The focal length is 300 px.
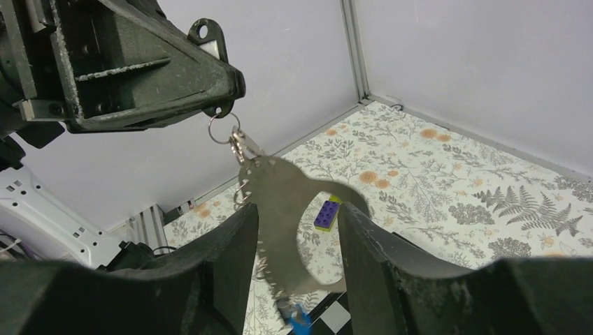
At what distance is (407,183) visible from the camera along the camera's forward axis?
0.64 m

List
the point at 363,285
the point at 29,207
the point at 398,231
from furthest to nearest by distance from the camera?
the point at 398,231 > the point at 29,207 > the point at 363,285

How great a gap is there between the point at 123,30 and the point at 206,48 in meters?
0.04

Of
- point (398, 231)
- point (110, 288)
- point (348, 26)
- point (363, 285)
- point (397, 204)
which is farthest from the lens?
point (348, 26)

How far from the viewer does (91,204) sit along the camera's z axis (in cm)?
75.7

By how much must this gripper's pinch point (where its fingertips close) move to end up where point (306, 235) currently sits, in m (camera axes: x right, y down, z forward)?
(0.015, 0.112, 0.463)

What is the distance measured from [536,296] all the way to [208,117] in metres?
0.83

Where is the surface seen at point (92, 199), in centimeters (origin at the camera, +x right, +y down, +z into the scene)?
(-52.0, 7.3, 75.3)

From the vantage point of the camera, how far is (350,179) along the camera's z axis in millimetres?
697

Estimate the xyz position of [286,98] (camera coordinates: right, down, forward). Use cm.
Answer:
(-3.8, -21.5, 89.0)

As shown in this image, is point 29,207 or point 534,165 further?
point 534,165

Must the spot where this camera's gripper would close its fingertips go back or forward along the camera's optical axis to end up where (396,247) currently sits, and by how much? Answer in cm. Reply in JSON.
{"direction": "back", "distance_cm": 6.1}

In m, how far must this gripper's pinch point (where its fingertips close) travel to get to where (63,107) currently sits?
0.13

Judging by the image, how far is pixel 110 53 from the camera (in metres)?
0.16

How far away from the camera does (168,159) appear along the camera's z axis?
2.630ft

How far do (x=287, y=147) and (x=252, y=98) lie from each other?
17.3 cm

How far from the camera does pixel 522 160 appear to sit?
604 millimetres

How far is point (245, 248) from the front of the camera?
0.379 ft

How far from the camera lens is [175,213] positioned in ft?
2.67

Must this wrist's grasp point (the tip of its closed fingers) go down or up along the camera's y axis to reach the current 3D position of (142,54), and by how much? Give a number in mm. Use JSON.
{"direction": "up", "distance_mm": 77}

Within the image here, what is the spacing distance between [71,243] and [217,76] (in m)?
0.47

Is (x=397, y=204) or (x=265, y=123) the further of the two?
(x=265, y=123)

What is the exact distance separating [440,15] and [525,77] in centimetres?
20.9

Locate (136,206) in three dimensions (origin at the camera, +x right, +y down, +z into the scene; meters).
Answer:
(-0.444, 0.098, 0.817)

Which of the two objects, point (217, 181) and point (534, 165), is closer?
point (534, 165)

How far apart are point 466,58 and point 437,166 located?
0.769 feet

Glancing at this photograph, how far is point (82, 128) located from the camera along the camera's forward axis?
0.16 m
